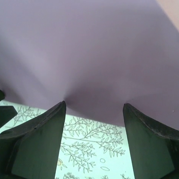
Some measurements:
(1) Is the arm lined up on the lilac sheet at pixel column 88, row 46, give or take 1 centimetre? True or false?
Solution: false
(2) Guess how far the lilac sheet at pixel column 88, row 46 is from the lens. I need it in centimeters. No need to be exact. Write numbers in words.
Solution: seventeen centimetres
